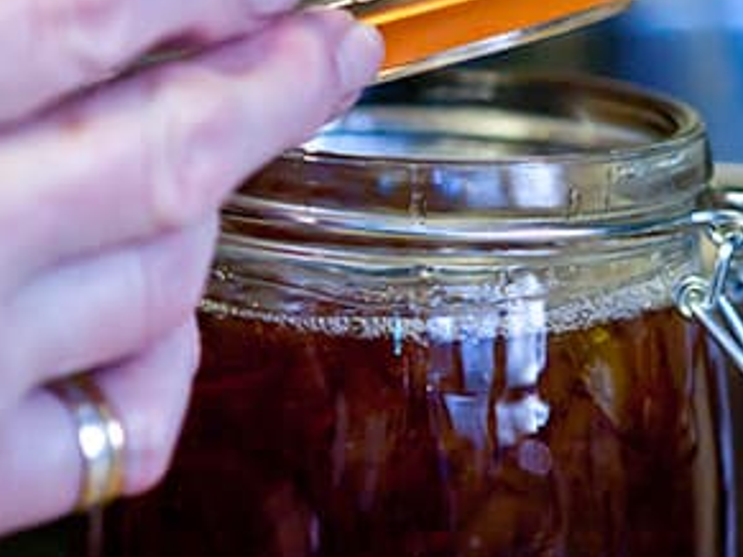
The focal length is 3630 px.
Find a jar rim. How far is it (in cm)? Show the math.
Position in the image: (483, 164)
Edges: (233, 195), (703, 144)
Apparent span = √((703 - 233)² + (195 - 144)²) = 473 px
Actual span ≈ 8.1 cm
Distance = focal length · actual span / apparent span = 3630 · 8.1 / 473 = 62.2 cm
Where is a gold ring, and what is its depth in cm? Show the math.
Position in the image: (95, 440)
Edges: (80, 374), (105, 502)
Apparent span = √((105 - 80)² + (502 - 374)²) = 130 px
Actual span ≈ 2.0 cm
Distance = focal length · actual span / apparent span = 3630 · 2.0 / 130 = 55.8 cm
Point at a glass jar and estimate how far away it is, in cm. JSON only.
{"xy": [450, 430], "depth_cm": 61.3}
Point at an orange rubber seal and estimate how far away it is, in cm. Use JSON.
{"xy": [517, 3], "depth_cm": 60.8}
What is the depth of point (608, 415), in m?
0.62
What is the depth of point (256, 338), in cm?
62.3
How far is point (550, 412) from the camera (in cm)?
61.6
